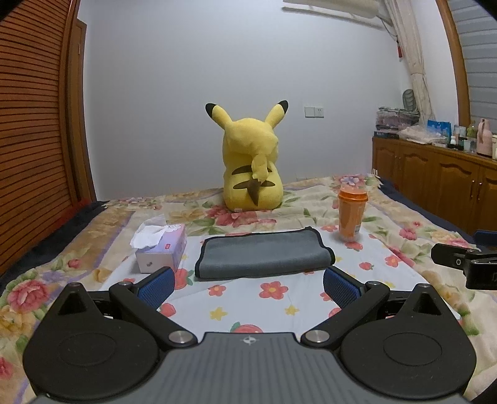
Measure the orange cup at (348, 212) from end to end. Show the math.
Actual span ≈ 14.5 cm
Endpoints: (341, 238), (356, 186)
Span in pixels = sqrt((356 - 341)^2 + (238 - 186)^2) = 54 px
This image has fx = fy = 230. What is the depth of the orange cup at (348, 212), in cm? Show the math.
Distance = focal length * actual span / span in pixels = 230 * 14.5 / 54 = 61.8 cm
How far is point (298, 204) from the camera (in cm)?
92.1
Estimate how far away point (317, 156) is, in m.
1.91
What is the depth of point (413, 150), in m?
1.35
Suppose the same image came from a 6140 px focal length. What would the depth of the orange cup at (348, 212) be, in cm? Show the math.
Distance = focal length * actual span / span in pixels = 6140 * 14.5 / 54 = 1648.7 cm
